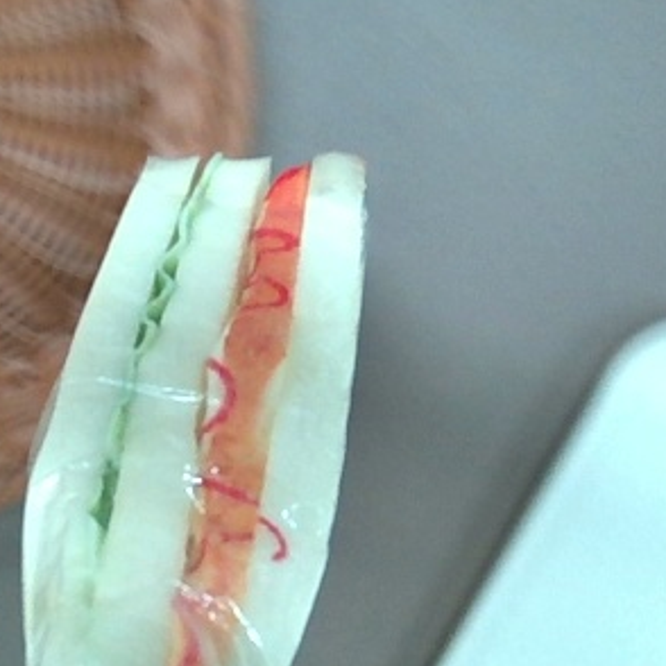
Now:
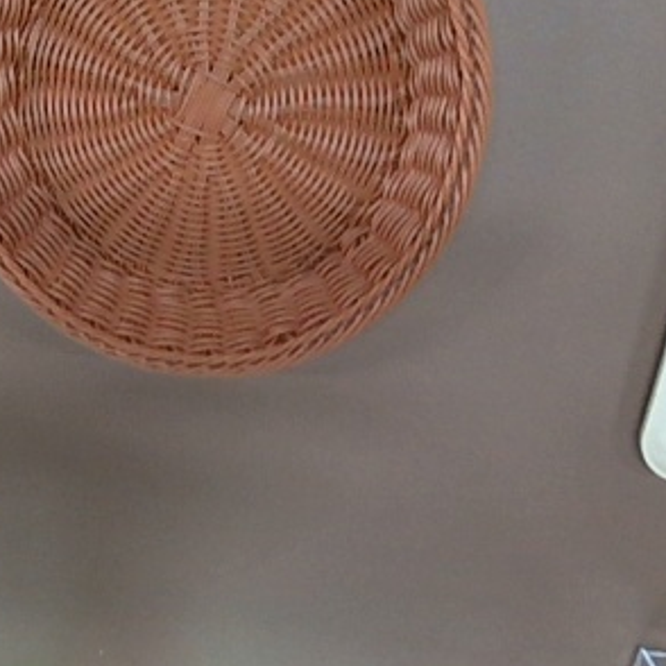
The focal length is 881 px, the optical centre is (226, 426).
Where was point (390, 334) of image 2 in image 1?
hidden
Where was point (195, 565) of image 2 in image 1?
out of view
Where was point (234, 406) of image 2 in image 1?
out of view
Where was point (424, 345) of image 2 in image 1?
hidden
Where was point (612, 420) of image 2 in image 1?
out of view
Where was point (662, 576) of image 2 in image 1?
out of view
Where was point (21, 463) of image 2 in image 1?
out of view
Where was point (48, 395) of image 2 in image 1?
out of view
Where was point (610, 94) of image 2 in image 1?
[435, 292]
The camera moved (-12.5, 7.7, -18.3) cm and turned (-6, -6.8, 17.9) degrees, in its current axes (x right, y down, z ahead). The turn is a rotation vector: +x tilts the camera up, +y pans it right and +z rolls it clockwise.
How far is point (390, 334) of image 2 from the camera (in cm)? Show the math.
Same point in image 1: hidden, so can't triangulate
Depth: about 55.7 cm
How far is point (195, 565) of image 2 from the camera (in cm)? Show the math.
Same point in image 1: out of view, so can't triangulate
Depth: about 64.4 cm
